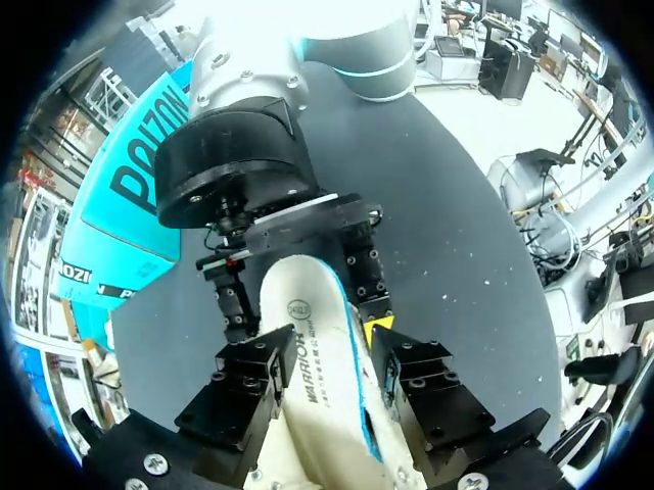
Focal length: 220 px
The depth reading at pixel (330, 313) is 114 mm.
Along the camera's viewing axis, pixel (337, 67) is 167 mm out.
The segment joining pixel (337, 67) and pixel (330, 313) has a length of 235 mm.
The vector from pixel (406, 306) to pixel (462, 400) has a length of 114 mm.
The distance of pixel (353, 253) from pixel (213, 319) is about 169 mm.
